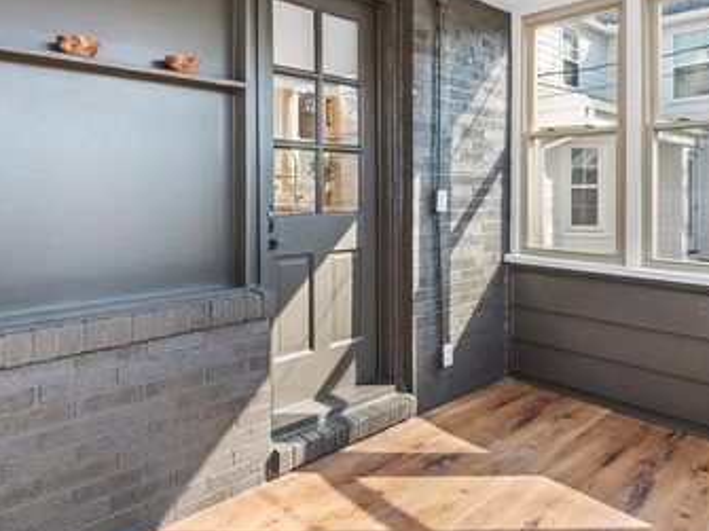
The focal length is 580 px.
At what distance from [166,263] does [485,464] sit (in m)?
1.73

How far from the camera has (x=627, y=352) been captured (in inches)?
130

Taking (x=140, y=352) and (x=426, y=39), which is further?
(x=426, y=39)

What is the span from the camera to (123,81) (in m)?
2.22

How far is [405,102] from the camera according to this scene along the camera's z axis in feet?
10.5

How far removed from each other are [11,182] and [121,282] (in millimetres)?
522

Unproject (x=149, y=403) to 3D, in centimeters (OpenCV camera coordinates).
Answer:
(-76, 50, 233)

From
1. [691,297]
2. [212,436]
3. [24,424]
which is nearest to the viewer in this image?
[24,424]

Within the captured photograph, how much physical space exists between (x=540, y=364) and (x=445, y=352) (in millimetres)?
722

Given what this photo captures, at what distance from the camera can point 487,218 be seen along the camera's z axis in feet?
12.3

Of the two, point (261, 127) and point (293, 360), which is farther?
point (293, 360)

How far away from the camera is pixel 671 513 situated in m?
2.38

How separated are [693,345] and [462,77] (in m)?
2.00

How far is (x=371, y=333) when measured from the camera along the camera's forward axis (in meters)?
3.43

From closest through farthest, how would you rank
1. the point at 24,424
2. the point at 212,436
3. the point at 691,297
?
the point at 24,424 → the point at 212,436 → the point at 691,297

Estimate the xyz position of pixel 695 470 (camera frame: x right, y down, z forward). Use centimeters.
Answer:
(159, 94, 271)

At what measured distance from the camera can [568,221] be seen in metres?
3.69

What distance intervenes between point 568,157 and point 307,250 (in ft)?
6.06

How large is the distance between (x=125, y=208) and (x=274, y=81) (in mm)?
950

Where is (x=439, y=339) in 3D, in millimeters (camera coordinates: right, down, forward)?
(519, 426, 3522)

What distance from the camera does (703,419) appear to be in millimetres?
3042

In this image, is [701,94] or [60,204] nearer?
[60,204]

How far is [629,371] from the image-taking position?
332 cm
